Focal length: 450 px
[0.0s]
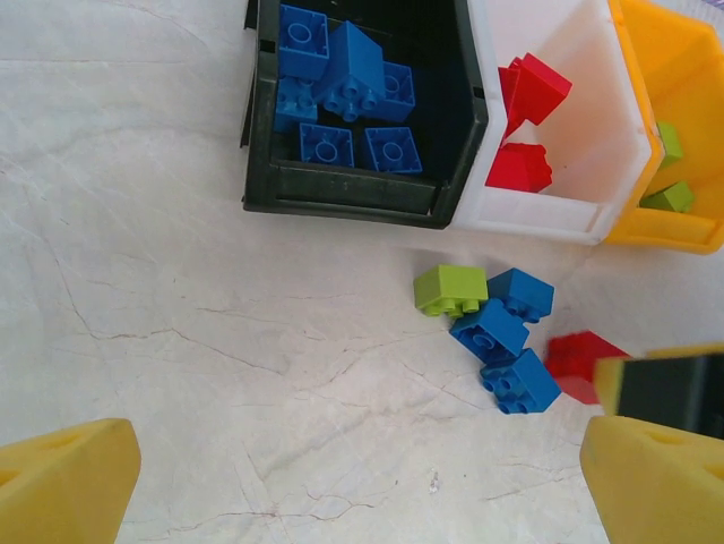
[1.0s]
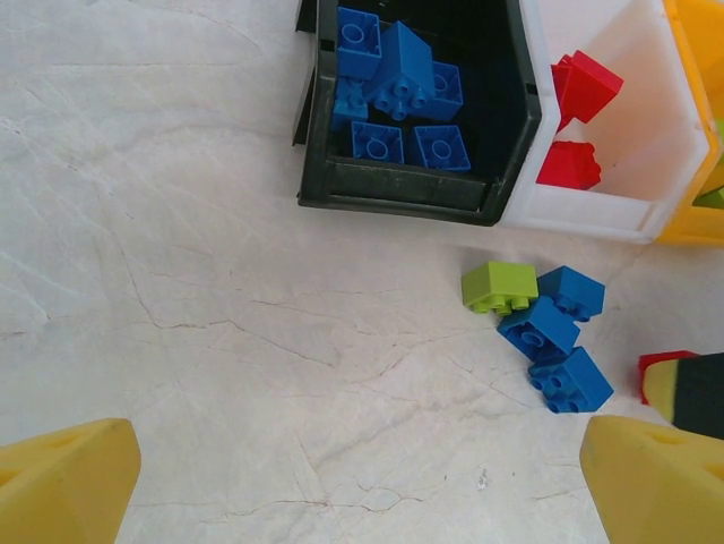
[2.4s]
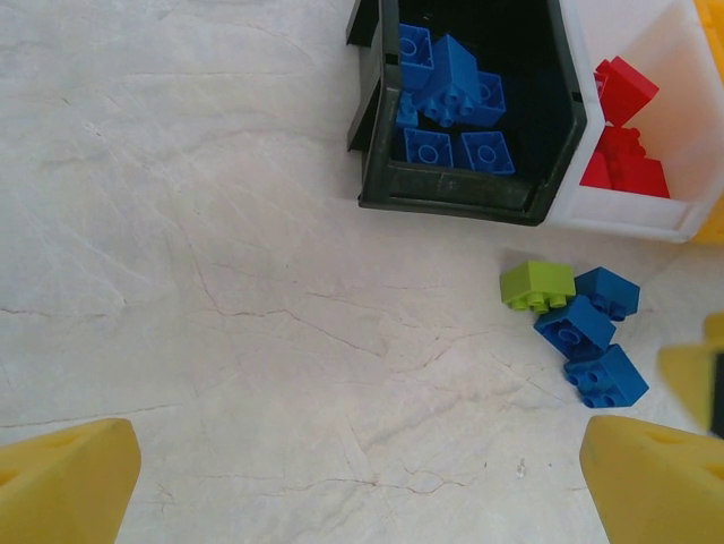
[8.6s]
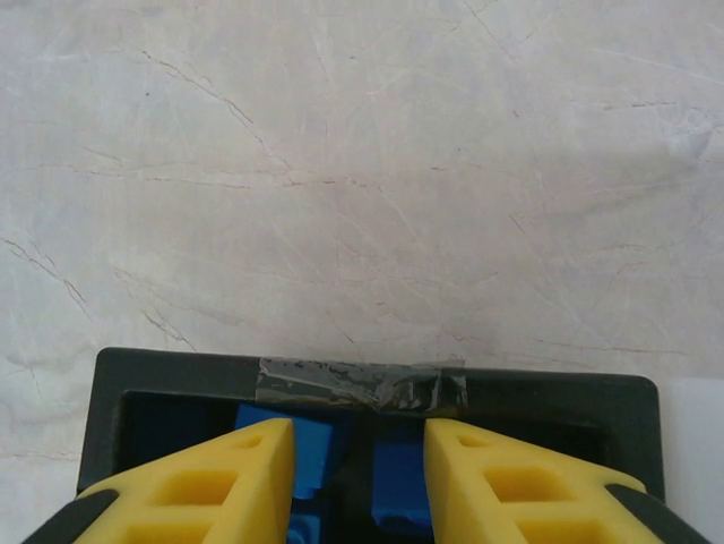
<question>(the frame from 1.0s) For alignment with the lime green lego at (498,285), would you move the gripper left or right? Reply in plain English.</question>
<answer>right</answer>
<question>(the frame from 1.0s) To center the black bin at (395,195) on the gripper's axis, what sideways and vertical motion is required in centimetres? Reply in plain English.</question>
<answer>Jog 2.1 cm right and 0.4 cm up.</answer>
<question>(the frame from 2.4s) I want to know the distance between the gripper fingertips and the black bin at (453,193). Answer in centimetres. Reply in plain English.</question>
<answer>My estimate: 19.3 cm.</answer>
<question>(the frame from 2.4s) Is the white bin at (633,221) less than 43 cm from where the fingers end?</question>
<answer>Yes</answer>
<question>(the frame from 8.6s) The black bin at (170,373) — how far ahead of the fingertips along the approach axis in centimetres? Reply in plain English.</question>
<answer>About 1.9 cm, forward only.</answer>
